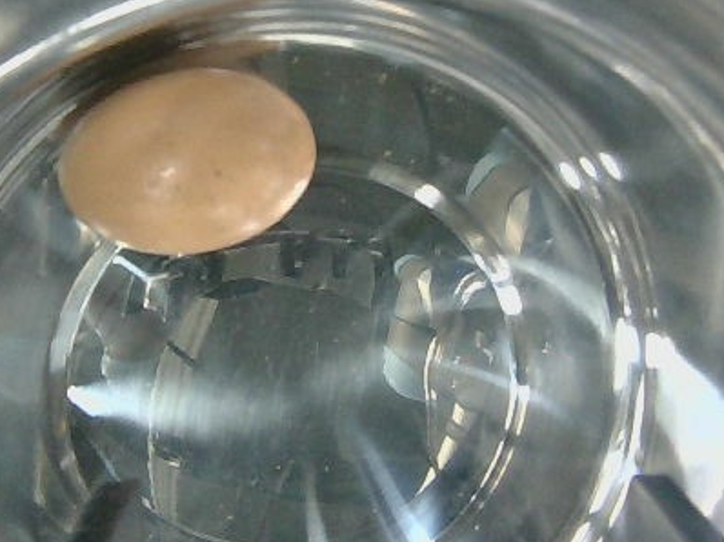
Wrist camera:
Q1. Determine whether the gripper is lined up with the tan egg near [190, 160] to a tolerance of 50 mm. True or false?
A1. False.

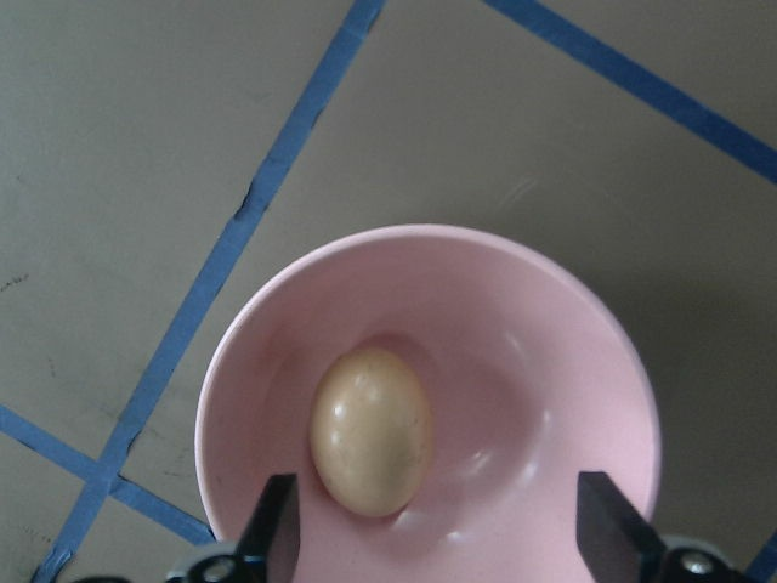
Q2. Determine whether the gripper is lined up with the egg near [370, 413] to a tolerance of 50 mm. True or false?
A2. True.

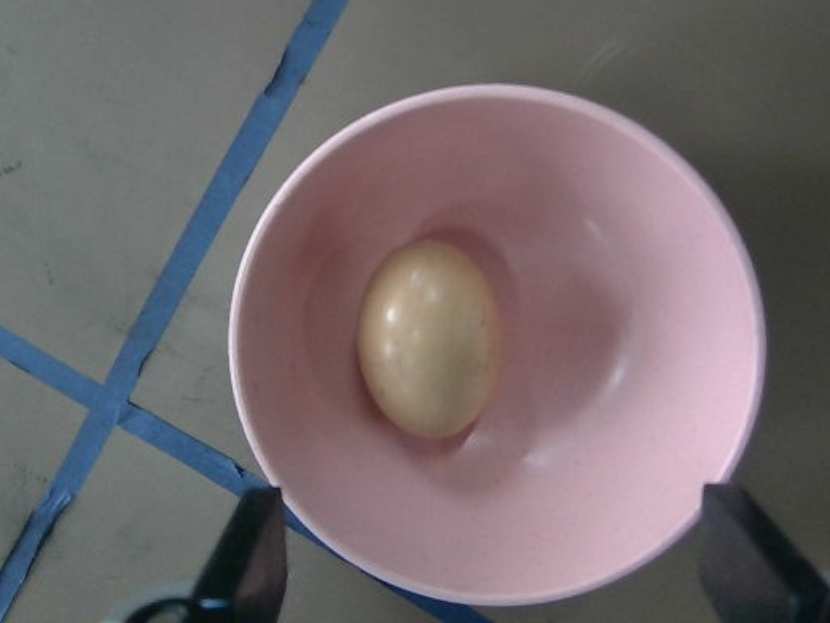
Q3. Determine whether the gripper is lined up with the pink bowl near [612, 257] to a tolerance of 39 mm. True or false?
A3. False.

